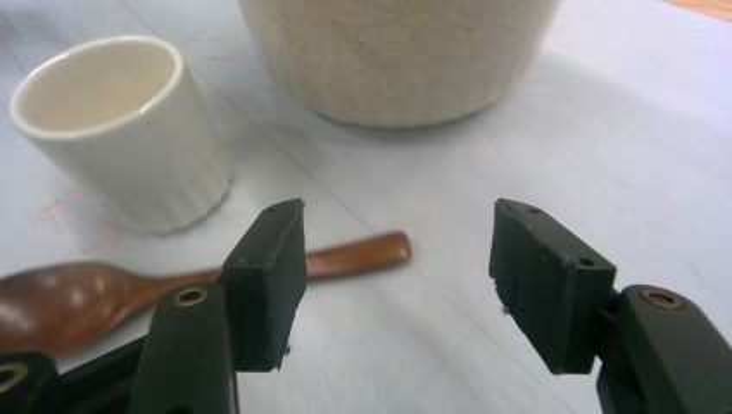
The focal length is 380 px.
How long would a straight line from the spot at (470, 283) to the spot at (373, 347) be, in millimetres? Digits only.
49
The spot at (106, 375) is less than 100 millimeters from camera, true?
yes
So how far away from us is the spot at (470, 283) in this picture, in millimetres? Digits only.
160
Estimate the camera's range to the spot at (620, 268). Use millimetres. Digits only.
161
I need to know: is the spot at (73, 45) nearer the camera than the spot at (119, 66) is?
no
